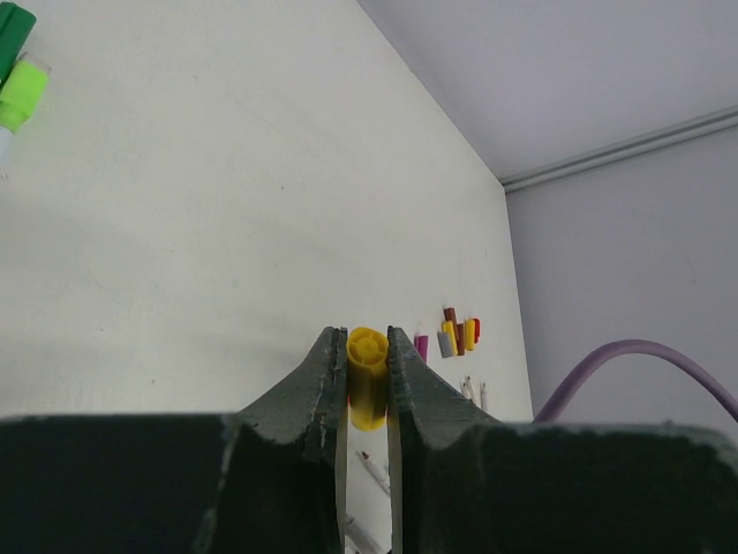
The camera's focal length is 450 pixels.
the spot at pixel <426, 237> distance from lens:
56.9 cm.
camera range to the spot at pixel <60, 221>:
21.5 cm.
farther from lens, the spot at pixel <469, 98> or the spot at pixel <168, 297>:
The spot at pixel <469, 98>.
